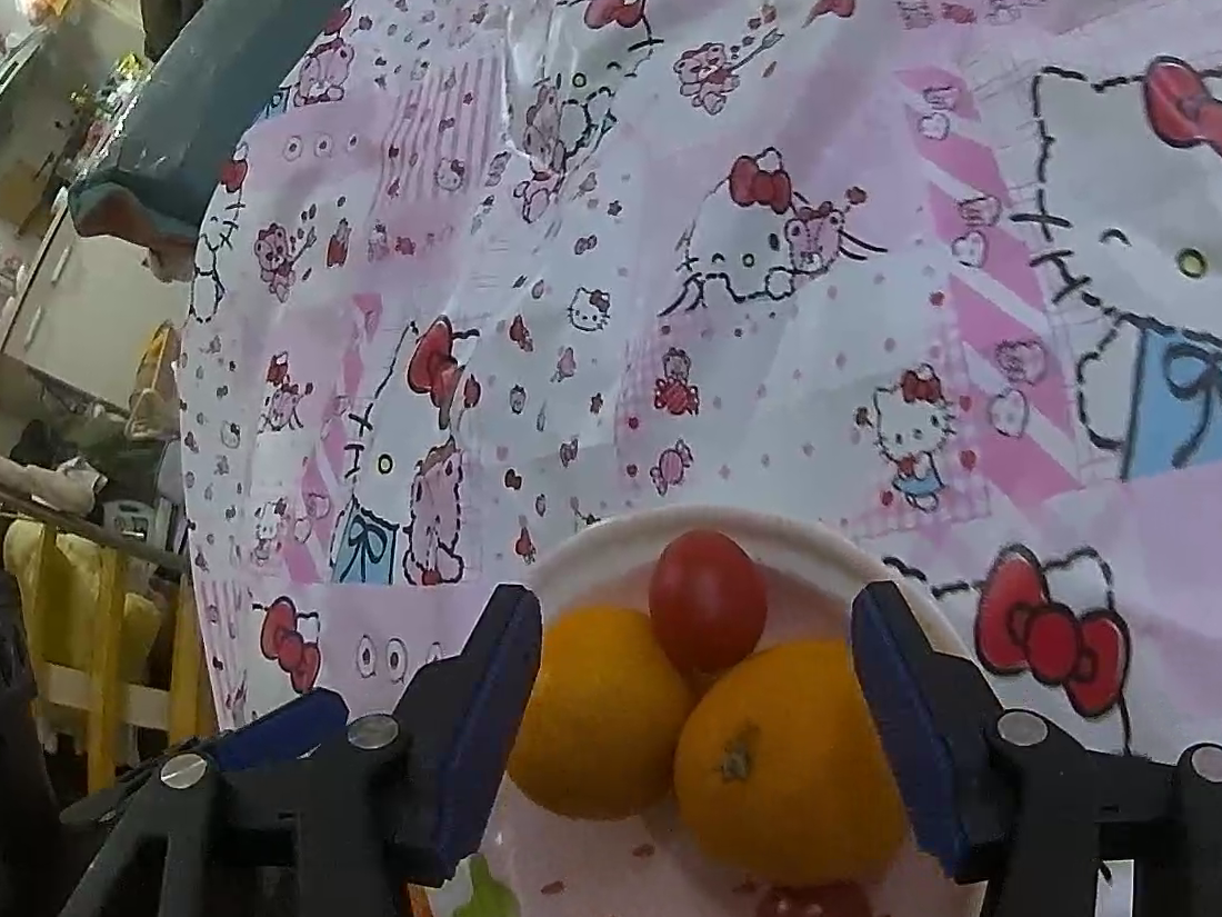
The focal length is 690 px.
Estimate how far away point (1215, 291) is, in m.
0.14
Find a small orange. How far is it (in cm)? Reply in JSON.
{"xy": [785, 781], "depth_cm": 12.7}
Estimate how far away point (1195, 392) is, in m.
0.14
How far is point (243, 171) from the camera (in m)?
0.38
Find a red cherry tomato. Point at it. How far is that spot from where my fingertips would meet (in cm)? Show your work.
Where the fingertips would meet: pixel (699, 615), depth ~ 12.9 cm
Red cherry tomato: pixel (705, 596), depth ~ 16.7 cm
Ahead = object depth - fingertip depth = 16.7 - 12.9 = 3.8 cm
Right of the fingertips ~ 0.2 cm
Down from the fingertips ~ 0.6 cm
Straight-line distance = sqrt(ahead**2 + right**2 + down**2) = sqrt(3.8**2 + 0.2**2 + 0.6**2) = 3.9 cm
